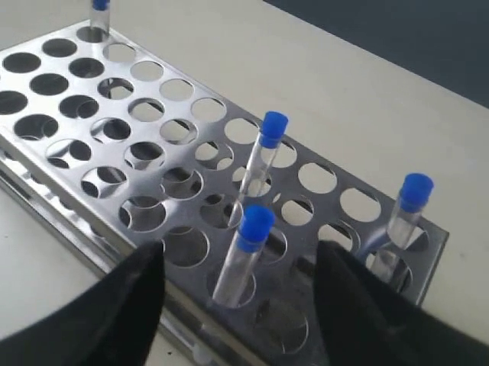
How far must I translate sideways so my jaws align with the blue cap at pixel (273, 126) in mm? Use a full sentence. The left-right offset of the blue cap at pixel (273, 126) with respect to the end effector is 16 millimetres to the right.
Needed: the hand-frame displacement taking the fingertips to the blue-capped tube at pixel (258, 219). Answer in mm. Use a full sentence. To bring the fingertips to the blue-capped tube at pixel (258, 219), the gripper must move 7 millimetres to the right, 4 millimetres up and 23 millimetres forward.
In the wrist image, what vertical offset does the blue cap at pixel (273, 126) have from the end effector's pointing axis in mm? Use a full sentence. The end-effector-frame vertical offset from the gripper line to the blue cap at pixel (273, 126) comes out to 27 millimetres up.
Estimate the camera's range to the blue cap at pixel (273, 126). Answer in mm. Use a full sentence. In this image, the depth of the blue cap at pixel (273, 126) is roughly 180 millimetres.
